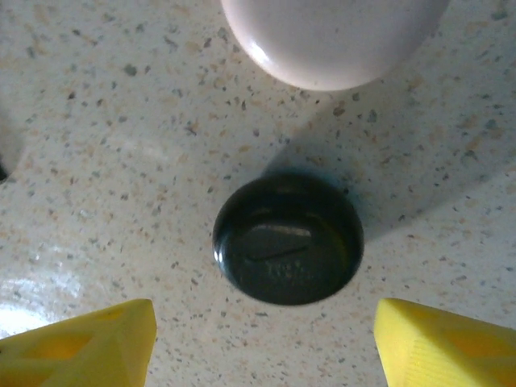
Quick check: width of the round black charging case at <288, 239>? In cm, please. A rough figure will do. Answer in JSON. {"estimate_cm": 5}
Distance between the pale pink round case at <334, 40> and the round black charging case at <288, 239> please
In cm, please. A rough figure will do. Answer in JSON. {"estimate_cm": 5}
